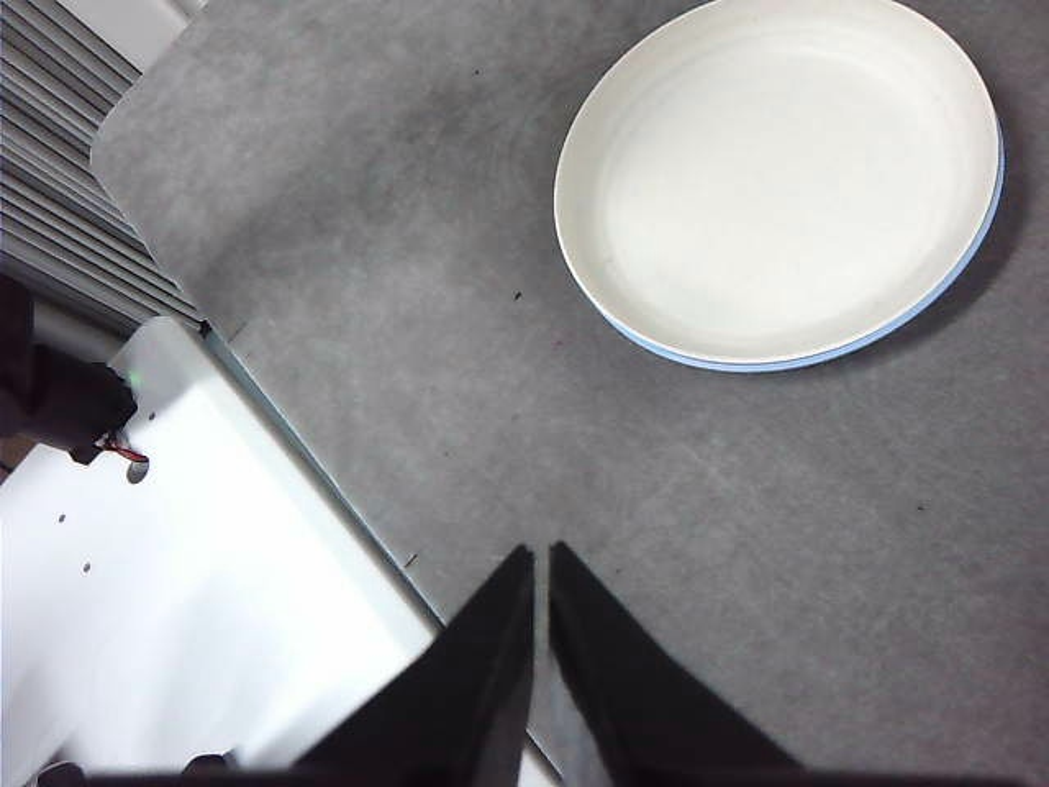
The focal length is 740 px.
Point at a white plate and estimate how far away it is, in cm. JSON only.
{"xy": [774, 172], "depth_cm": 37.6}
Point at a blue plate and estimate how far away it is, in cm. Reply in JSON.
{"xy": [971, 246], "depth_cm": 30.5}
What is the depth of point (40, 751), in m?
0.440
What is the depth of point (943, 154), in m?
0.338
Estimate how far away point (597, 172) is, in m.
0.408
